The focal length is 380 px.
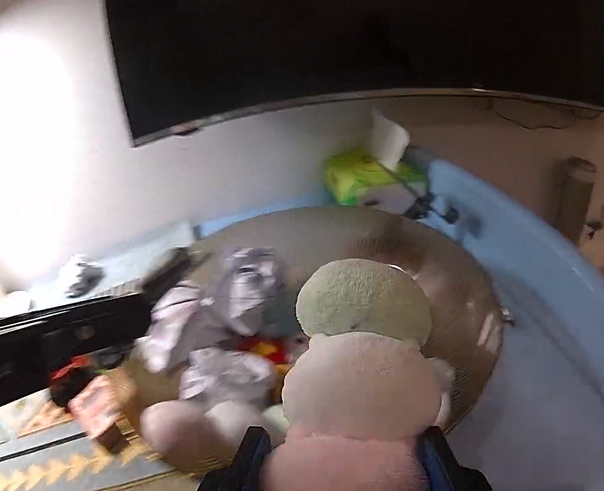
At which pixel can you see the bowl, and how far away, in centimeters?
[458, 285], 25.9 centimeters

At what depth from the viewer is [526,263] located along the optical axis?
301mm

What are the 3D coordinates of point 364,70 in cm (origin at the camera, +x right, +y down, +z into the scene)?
(6.2, -19.7, 38.6)

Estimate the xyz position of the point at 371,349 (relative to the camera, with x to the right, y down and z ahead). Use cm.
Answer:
(2.1, 3.2, 11.1)

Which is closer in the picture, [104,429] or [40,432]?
[104,429]

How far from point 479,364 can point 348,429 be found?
0.412ft

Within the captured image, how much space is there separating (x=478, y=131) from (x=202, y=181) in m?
0.439

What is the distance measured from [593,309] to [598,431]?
9.4 centimetres

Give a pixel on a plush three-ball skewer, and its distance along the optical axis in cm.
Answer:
[354,383], 10.2 cm

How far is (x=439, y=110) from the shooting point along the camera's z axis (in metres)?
0.536

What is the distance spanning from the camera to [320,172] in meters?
0.553

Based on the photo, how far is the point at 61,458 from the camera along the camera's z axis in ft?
0.774

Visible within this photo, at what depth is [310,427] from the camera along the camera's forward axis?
99mm

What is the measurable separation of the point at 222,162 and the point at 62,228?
252mm

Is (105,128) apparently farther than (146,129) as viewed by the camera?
Yes

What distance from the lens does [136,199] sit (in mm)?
499

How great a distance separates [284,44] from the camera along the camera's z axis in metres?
0.354

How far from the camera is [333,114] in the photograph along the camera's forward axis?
1.681 feet
